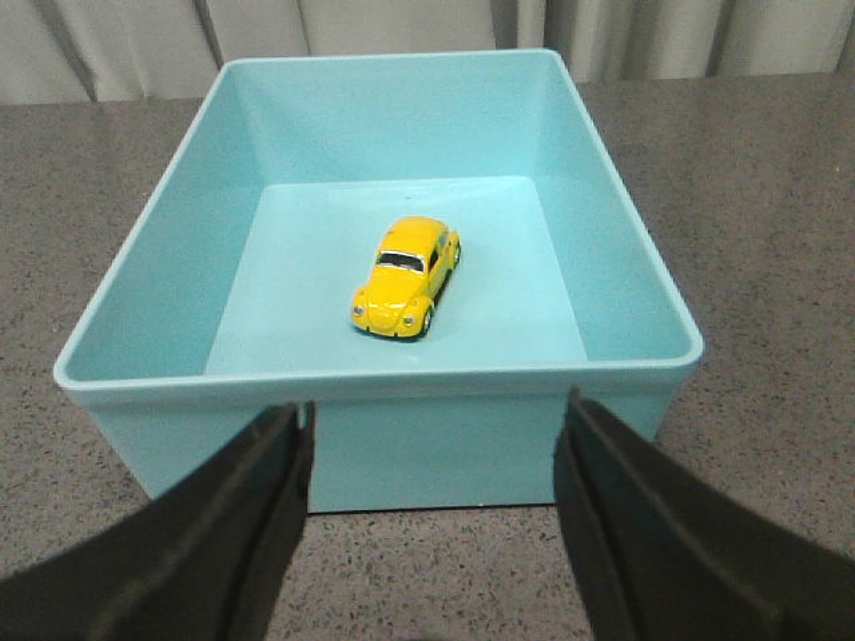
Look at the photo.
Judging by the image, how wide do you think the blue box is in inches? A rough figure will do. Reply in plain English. It measures about 9 inches.
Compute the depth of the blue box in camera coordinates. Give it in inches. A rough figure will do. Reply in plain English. That's 16 inches.
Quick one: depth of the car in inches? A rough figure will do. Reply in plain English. Somewhere near 15 inches.
